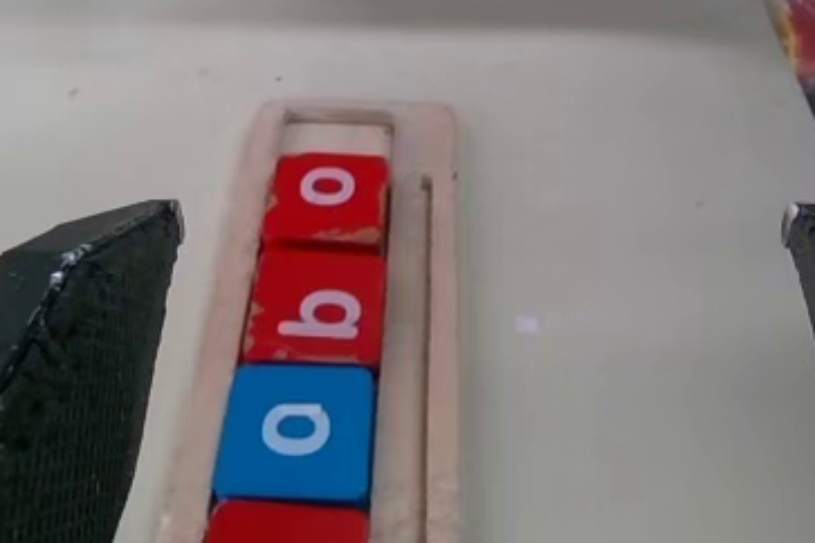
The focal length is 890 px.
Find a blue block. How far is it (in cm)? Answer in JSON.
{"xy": [297, 445], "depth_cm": 18.1}
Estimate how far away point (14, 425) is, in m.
0.064
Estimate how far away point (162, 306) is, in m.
0.098
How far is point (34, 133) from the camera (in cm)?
25.6
